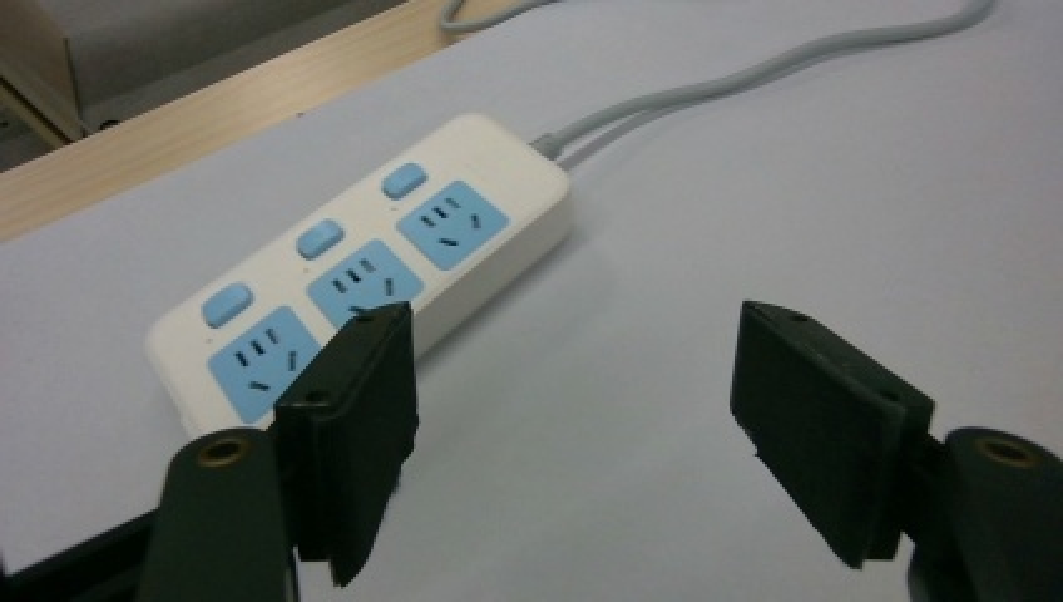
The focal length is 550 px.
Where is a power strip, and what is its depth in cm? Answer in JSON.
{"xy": [429, 234], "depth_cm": 21.3}
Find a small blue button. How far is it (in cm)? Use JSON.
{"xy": [234, 297], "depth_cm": 20.6}
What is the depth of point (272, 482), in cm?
6.1
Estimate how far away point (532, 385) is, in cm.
20.9
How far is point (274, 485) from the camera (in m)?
0.061
